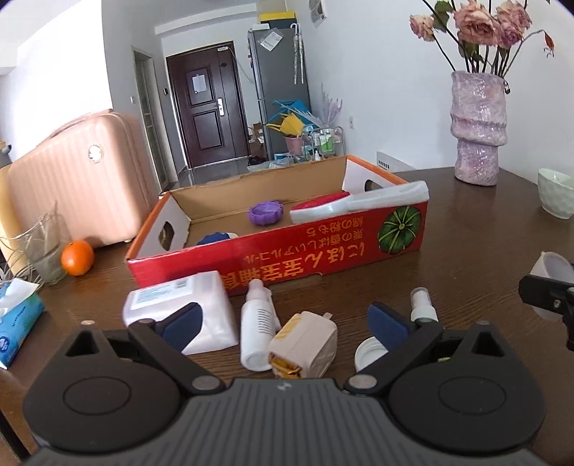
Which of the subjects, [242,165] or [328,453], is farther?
[242,165]

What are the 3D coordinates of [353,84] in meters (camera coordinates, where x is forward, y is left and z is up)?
(1.474, -0.437, 0.986)

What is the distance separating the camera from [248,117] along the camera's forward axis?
4.18 m

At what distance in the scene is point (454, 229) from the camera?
12.78 inches

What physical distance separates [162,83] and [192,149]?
52.02 inches

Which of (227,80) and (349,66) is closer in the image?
(349,66)

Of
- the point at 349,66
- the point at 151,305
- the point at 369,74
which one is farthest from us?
the point at 349,66

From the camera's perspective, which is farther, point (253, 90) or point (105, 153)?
point (253, 90)

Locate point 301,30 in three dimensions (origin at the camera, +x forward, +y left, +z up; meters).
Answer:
(2.174, -0.167, 2.177)

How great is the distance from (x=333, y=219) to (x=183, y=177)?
4190 millimetres

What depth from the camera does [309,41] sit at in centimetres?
206.0

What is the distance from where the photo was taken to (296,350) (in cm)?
16.1

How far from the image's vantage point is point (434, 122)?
2.789 feet

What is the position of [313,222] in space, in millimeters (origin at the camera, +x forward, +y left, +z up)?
(246, -26, 15)

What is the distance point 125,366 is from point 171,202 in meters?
0.39

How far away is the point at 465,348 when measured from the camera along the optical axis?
66mm

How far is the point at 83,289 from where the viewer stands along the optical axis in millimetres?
317

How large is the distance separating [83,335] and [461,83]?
62.0 centimetres

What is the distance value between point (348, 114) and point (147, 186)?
1636 mm

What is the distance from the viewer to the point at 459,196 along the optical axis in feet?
1.37

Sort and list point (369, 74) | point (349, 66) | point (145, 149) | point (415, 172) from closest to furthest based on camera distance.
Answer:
1. point (145, 149)
2. point (415, 172)
3. point (369, 74)
4. point (349, 66)

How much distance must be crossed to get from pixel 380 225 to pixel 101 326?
33.4cm

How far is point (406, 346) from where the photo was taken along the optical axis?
75mm
